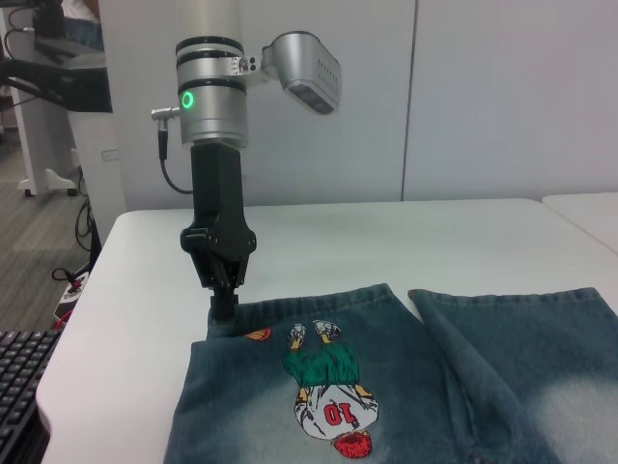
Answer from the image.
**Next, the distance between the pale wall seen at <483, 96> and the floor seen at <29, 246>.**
roughly 171 centimeters

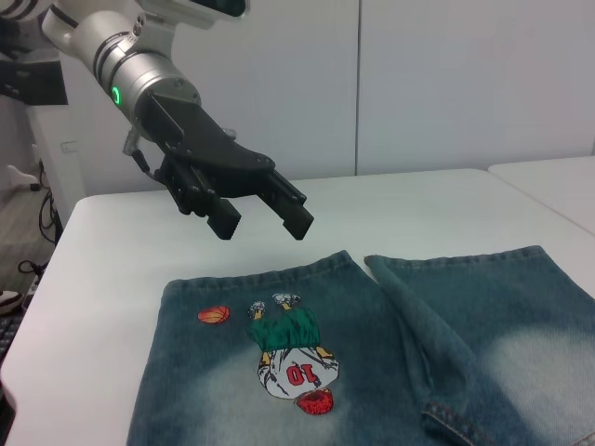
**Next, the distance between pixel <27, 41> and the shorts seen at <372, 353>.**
roughly 130 centimeters

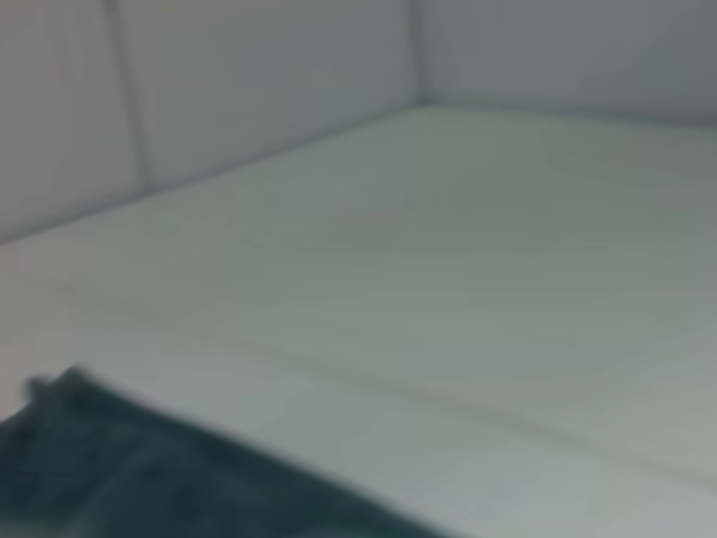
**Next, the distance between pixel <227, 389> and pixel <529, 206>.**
roughly 37 centimeters

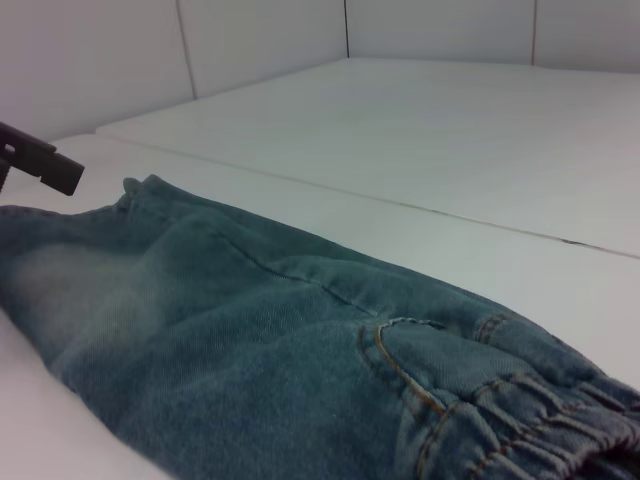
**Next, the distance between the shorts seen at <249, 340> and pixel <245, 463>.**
roughly 8 centimeters

